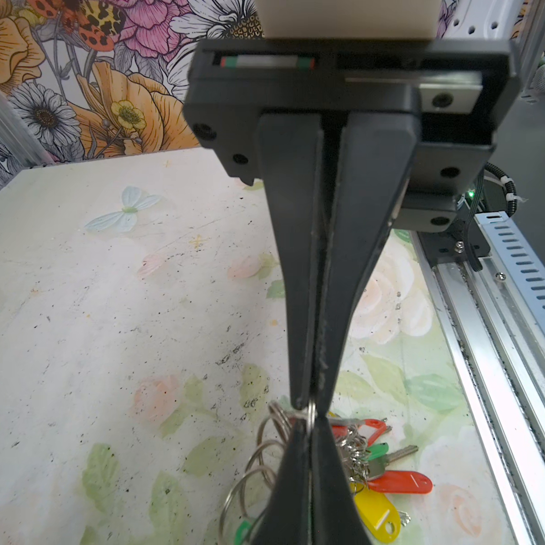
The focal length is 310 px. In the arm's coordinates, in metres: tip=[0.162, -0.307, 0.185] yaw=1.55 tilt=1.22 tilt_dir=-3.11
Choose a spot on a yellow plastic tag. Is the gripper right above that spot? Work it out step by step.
Yellow plastic tag: pixel (377, 512)
Spot straight below the gripper: (342, 512)
Gap right in the picture ~ 0.025 m
Gap up in the picture ~ 0.000 m
Picture right, in the arm's axes = (cos(yaw), sin(yaw)) = (cos(1.55), sin(1.55)) = (0.021, 1.000)
Picture up, in the arm's axes = (-sin(yaw), cos(yaw)) = (-1.000, 0.021)
Move = gap right * picture right + gap up * picture up = 0.025 * (0.021, 1.000) + 0.000 * (-1.000, 0.021) = (0.001, 0.025) m
New position = tip + move = (0.162, -0.307) + (0.001, 0.025) = (0.163, -0.282) m
Distance to move = sqrt(0.001**2 + 0.025**2) = 0.025 m
Lined up (within 0.02 m)? 0.025 >= 0.02, so no
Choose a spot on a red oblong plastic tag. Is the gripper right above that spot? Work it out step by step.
Red oblong plastic tag: pixel (398, 484)
Spot straight below the gripper: (342, 512)
Gap right in the picture ~ 0.043 m
Gap up in the picture ~ 0.014 m
Picture right, in the arm's axes = (cos(yaw), sin(yaw)) = (cos(1.55), sin(1.55)) = (0.021, 1.000)
Picture up, in the arm's axes = (-sin(yaw), cos(yaw)) = (-1.000, 0.021)
Move = gap right * picture right + gap up * picture up = 0.043 * (0.021, 1.000) + 0.014 * (-1.000, 0.021) = (-0.013, 0.043) m
New position = tip + move = (0.162, -0.307) + (-0.013, 0.043) = (0.149, -0.264) m
Distance to move = sqrt((-0.013)**2 + 0.043**2) = 0.045 m
Lined up (within 0.02 m)? 0.045 >= 0.02, so no
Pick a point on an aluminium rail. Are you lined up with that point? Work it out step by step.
Aluminium rail: pixel (500, 359)
Spot straight below the gripper: (342, 512)
Gap right in the picture ~ 0.158 m
Gap up in the picture ~ 0.106 m
Picture right, in the arm's axes = (cos(yaw), sin(yaw)) = (cos(1.55), sin(1.55)) = (0.021, 1.000)
Picture up, in the arm's axes = (-sin(yaw), cos(yaw)) = (-1.000, 0.021)
Move = gap right * picture right + gap up * picture up = 0.158 * (0.021, 1.000) + 0.106 * (-1.000, 0.021) = (-0.103, 0.160) m
New position = tip + move = (0.162, -0.307) + (-0.103, 0.160) = (0.059, -0.147) m
Distance to move = sqrt((-0.103)**2 + 0.160**2) = 0.190 m
Lined up (within 0.02 m)? 0.190 >= 0.02, so no
